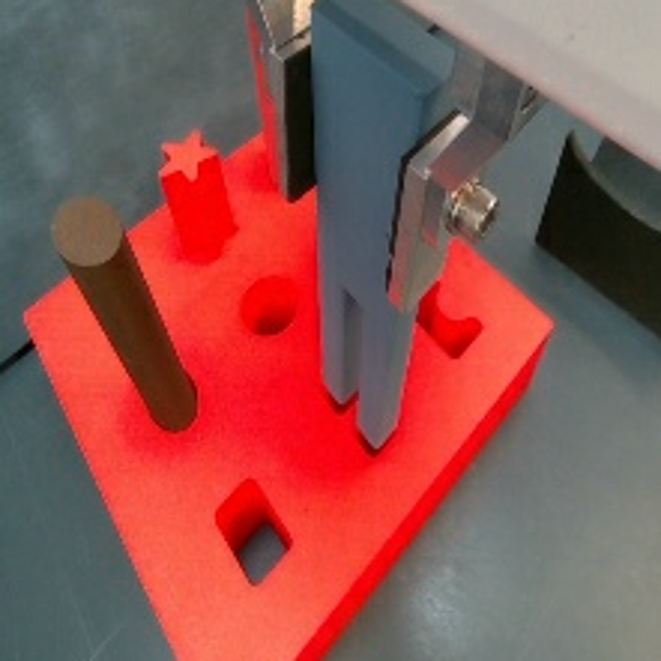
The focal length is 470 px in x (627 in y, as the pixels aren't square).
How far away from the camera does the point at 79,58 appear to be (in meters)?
0.344

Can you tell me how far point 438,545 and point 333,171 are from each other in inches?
7.29

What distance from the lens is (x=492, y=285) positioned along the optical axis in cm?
28.1

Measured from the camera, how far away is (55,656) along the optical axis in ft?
0.812

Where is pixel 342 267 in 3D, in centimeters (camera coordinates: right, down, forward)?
(0.4, -1.7, 16.9)

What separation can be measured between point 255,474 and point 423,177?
162mm

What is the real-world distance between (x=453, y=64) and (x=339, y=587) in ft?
0.555

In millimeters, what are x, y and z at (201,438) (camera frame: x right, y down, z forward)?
(-68, 43, 246)

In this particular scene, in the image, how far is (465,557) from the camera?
261 mm

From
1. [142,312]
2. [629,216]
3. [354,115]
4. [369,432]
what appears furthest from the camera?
[629,216]

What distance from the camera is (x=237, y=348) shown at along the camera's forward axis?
27.0cm

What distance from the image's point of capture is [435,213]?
11.0 centimetres

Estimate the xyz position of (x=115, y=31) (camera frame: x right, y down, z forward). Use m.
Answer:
(-0.166, -0.173, 0.354)

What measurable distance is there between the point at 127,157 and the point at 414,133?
1.037ft

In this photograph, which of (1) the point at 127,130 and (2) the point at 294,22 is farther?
(1) the point at 127,130

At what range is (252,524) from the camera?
10.41 inches

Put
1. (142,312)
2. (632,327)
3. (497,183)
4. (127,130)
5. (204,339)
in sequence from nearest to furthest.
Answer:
(142,312) < (204,339) < (632,327) < (127,130) < (497,183)

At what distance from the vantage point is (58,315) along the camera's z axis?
0.289 meters

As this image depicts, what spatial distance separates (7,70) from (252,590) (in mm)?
318

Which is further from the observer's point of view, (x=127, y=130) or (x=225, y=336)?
(x=127, y=130)

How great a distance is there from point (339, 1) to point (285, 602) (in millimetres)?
179

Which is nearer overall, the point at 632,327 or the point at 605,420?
the point at 605,420

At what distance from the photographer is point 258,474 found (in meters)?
0.235
